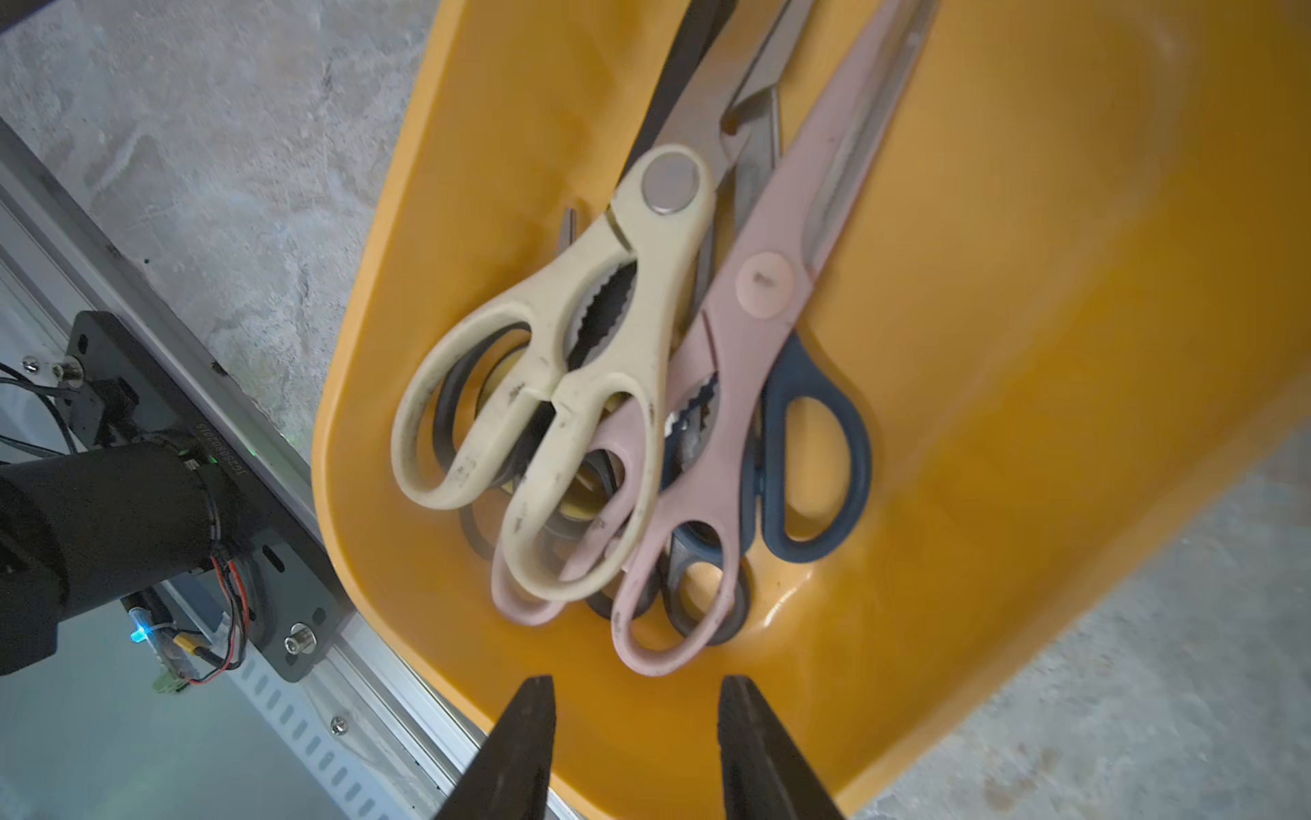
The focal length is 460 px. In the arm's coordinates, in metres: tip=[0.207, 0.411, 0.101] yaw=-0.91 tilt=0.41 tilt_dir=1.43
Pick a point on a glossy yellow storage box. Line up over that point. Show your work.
Glossy yellow storage box: pixel (1053, 271)
Going straight down, the gripper lands at: (697, 556)
Error right in the image: about 0.094 m
Error up in the image: about 0.084 m
Image right, in the arm's axes = (cos(yaw), sin(yaw)) = (cos(-0.91), sin(-0.91)) = (0.614, -0.790)
Image up, in the arm's axes = (-sin(yaw), cos(yaw)) = (0.790, 0.614)
Move = error right * image right + error up * image up = 0.094 * (0.614, -0.790) + 0.084 * (0.790, 0.614) = (0.124, -0.023) m
Goal = tip + move = (0.207, 0.411) + (0.124, -0.023) = (0.331, 0.388) m
Length of the move = sqrt(0.124^2 + (-0.023)^2) = 0.126 m
Lined up before the move (within 0.02 m)? 0.126 >= 0.02, so no
